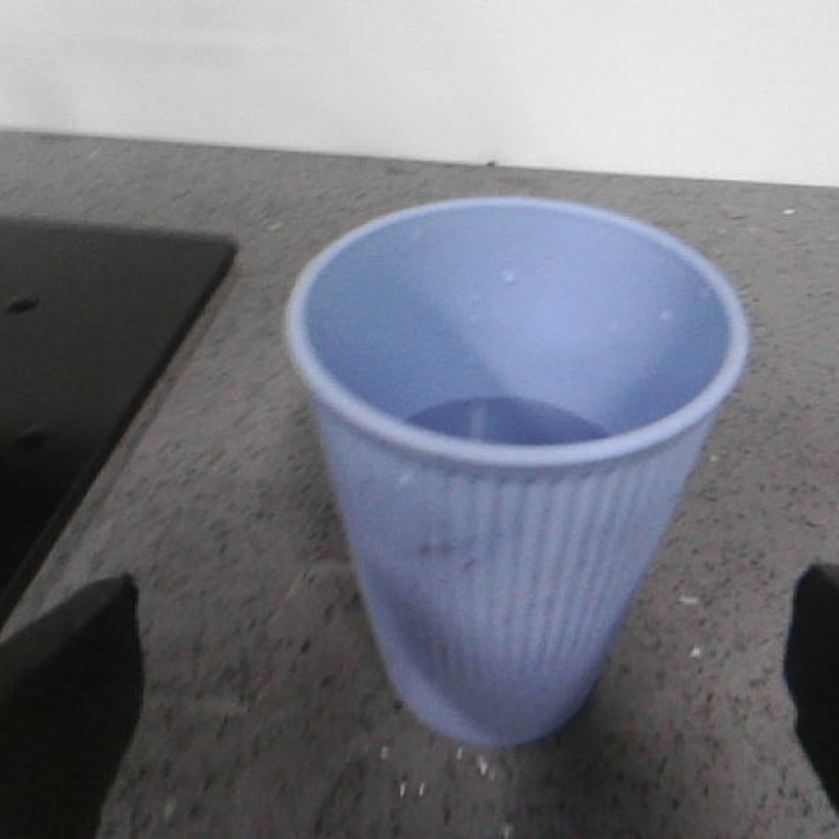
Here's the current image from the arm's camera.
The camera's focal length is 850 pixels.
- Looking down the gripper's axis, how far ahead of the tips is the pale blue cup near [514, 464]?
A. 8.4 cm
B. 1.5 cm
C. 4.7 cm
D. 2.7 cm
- B
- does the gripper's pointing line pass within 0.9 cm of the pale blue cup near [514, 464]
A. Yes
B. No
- B
